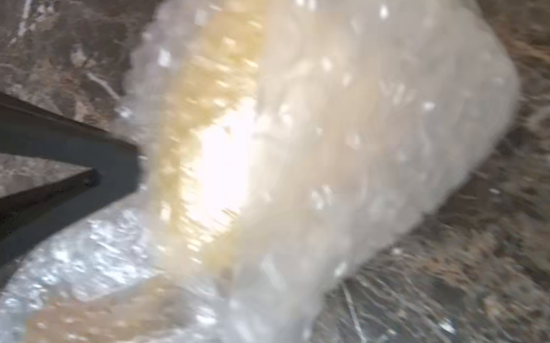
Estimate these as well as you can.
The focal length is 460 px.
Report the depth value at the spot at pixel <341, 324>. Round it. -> approx. 8 inches
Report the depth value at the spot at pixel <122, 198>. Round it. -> approx. 7 inches
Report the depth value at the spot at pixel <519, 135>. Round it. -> approx. 7 inches
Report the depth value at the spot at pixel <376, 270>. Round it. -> approx. 8 inches
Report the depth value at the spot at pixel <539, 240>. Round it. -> approx. 7 inches
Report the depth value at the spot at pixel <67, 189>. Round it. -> approx. 7 inches
